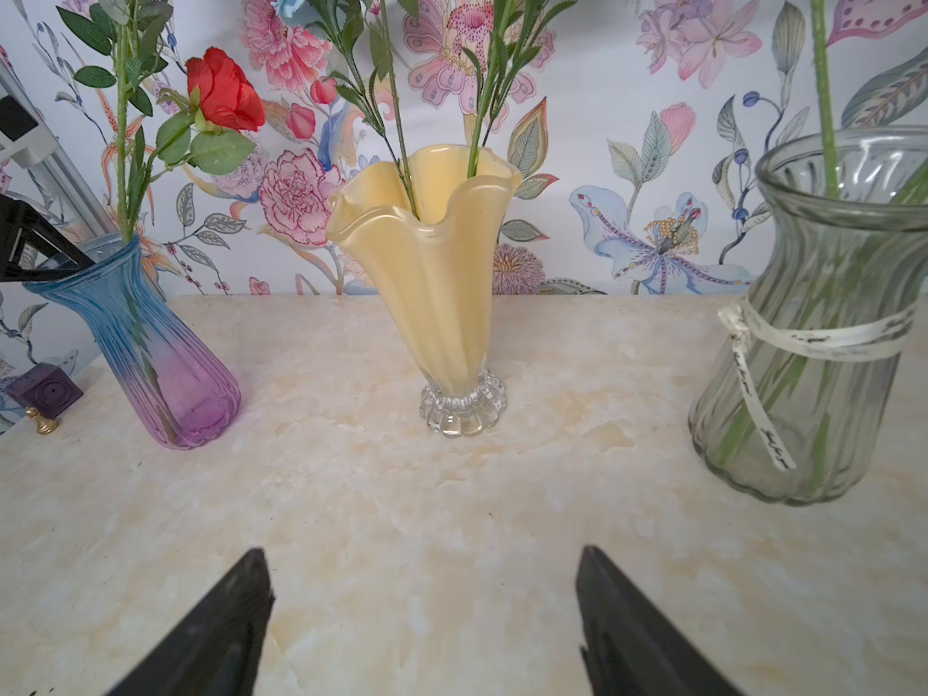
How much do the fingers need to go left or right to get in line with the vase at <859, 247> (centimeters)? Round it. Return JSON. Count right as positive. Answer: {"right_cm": 21}
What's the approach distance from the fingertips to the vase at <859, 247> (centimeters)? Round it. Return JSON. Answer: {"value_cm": 13}
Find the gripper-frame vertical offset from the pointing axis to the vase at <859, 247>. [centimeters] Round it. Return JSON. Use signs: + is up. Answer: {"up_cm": 4}
